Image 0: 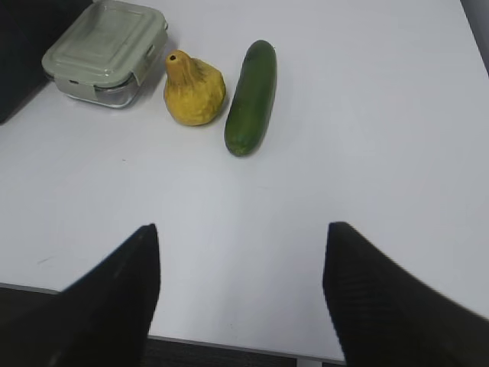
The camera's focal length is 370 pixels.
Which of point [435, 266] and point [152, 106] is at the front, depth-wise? Point [435, 266].
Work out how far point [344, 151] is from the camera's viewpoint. About 16.2 inches.
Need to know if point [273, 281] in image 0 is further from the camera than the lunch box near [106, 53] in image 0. No.
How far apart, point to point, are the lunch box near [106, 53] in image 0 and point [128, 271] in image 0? About 14.5 inches.
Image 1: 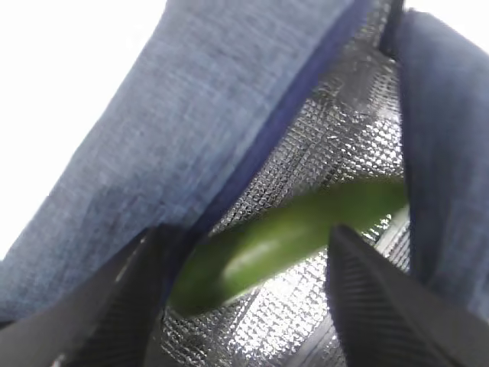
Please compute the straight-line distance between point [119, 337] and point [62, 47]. About 13.4 inches.
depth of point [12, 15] About 14.5 inches.
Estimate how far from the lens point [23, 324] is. About 2.7 inches.
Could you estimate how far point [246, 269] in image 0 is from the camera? About 13.2 inches.
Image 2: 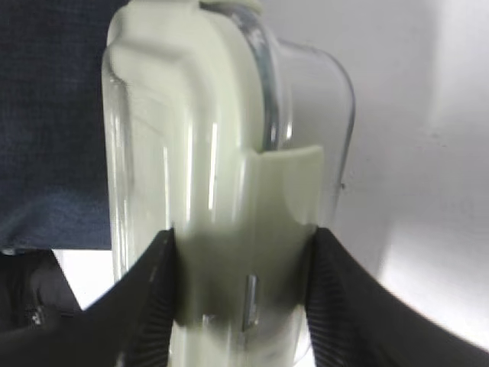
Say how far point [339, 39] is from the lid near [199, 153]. About 3.0 inches.
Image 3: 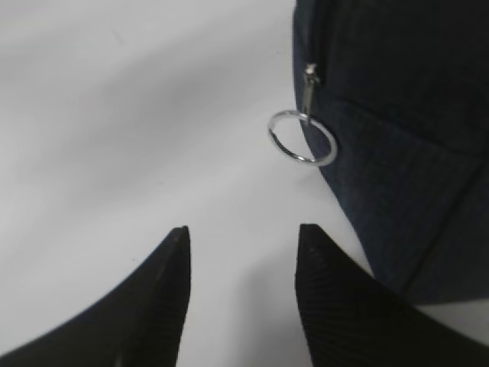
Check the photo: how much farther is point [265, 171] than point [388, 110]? About 4.5 inches.
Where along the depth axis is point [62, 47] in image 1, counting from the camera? About 13.9 inches.
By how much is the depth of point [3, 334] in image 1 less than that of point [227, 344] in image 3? 4.0 inches.
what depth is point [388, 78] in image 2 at About 4.8 inches.
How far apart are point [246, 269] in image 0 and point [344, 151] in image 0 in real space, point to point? About 6.8 inches.
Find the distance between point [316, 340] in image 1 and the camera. About 10.6 inches.
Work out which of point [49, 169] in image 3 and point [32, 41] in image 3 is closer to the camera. Point [49, 169] in image 3.
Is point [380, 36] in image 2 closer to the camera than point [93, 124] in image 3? Yes.
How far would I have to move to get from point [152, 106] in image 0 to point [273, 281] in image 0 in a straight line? About 9.8 inches.
